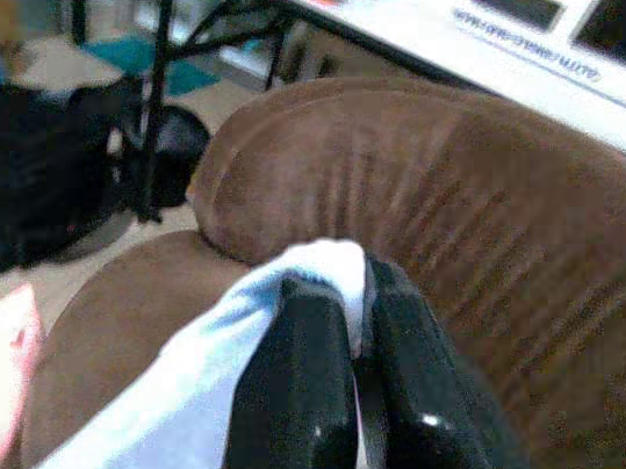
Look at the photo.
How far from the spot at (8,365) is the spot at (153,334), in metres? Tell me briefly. The 3D distance between the spot at (153,334) and the spot at (8,365) comes to 0.172 m.
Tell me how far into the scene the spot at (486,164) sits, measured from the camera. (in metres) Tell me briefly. The depth of the spot at (486,164) is 0.672 m.
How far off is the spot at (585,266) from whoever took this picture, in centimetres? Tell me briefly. The camera is separated from the spot at (585,266) by 57.5 cm.
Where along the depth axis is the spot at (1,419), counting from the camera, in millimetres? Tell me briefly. The camera is separated from the spot at (1,419) by 514 mm.
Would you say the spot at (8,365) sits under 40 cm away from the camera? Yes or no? no
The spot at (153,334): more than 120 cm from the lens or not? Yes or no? no
